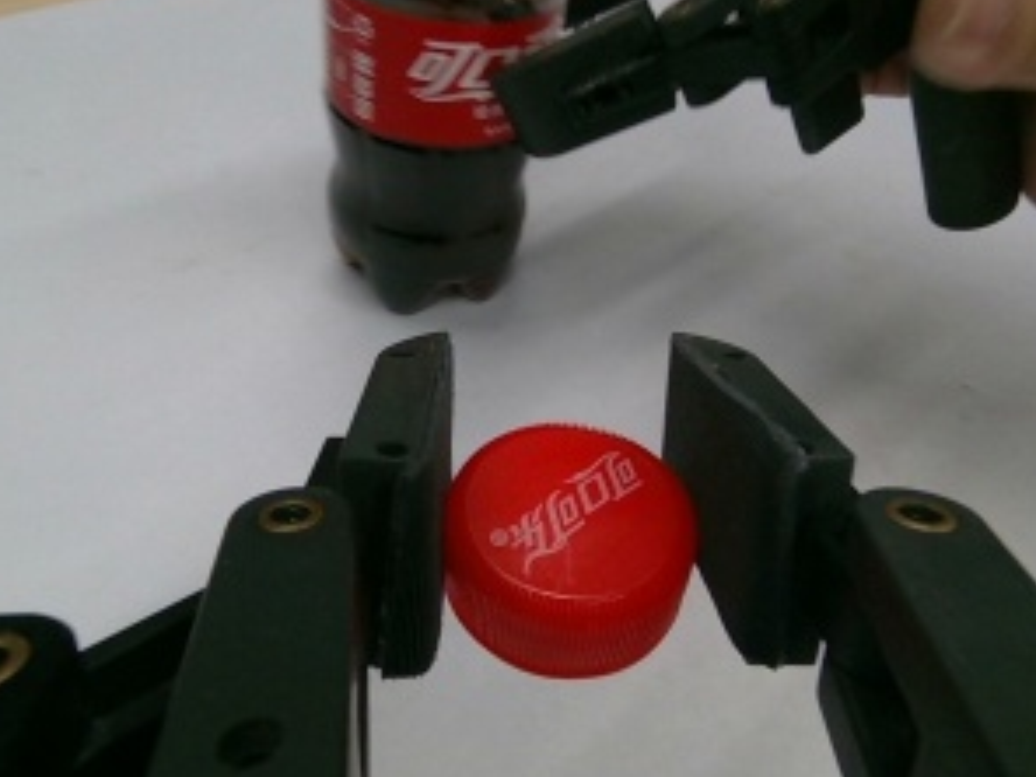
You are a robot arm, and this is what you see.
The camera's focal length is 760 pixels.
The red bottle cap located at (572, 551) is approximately 2.9 cm in width.
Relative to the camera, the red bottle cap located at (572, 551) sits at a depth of 8.5 cm.
